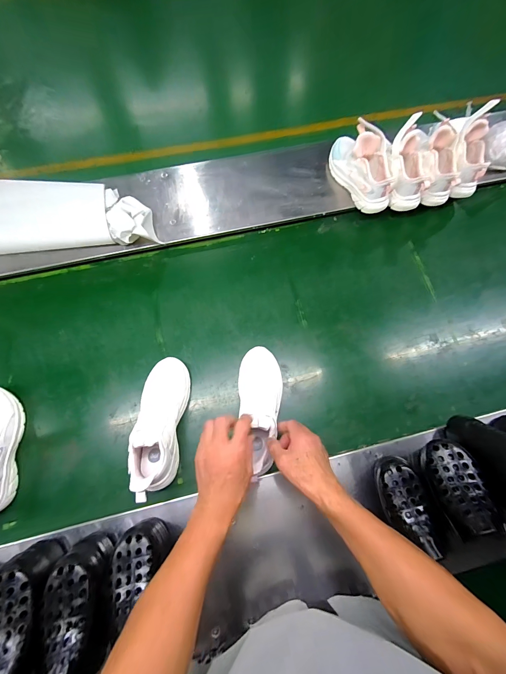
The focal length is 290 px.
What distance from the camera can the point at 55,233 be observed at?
0.68 meters

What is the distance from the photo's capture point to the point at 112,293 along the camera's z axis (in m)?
0.69

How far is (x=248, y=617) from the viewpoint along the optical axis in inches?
19.88

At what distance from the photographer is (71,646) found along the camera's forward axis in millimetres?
366

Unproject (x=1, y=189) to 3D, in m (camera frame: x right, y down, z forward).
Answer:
(-0.557, -0.326, 0.633)

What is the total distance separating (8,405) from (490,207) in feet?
4.31

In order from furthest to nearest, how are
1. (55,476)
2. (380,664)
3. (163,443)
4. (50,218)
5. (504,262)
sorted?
1. (504,262)
2. (50,218)
3. (55,476)
4. (163,443)
5. (380,664)

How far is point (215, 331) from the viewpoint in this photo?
2.226 ft

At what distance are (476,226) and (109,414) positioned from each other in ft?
3.48

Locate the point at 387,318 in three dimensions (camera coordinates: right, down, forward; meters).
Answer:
(0.330, -0.045, 0.703)

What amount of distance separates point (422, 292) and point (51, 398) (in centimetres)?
90.4

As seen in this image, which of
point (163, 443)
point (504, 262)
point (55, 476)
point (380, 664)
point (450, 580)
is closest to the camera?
point (380, 664)

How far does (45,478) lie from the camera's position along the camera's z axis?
0.58 metres

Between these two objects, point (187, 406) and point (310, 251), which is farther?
point (310, 251)

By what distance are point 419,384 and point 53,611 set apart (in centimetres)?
74.6

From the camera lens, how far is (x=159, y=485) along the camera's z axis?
544mm

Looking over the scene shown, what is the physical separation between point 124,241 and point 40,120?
200.7 cm

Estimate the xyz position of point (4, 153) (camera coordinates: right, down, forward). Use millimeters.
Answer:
(-1565, -1156, 1801)

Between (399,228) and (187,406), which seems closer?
(187,406)

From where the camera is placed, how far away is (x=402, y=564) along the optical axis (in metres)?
0.33

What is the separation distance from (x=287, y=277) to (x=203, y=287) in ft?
0.70

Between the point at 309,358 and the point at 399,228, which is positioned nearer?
the point at 309,358

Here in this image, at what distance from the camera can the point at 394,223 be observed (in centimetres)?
80.2
